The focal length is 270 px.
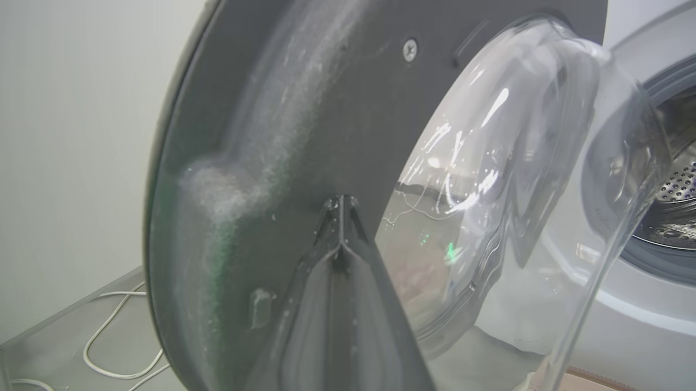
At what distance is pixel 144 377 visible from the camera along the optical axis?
0.54 metres

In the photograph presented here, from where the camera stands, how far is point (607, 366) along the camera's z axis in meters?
0.47

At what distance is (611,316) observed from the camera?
0.43 meters

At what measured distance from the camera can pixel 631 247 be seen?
1.301ft

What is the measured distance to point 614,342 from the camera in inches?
17.44

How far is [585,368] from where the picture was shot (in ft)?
1.61

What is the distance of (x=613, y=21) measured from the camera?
0.991 feet

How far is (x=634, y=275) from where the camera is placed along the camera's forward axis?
40.3cm

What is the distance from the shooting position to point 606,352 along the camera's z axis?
0.46m

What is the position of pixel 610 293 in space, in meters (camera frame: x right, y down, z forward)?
(0.449, 0.180, 0.429)
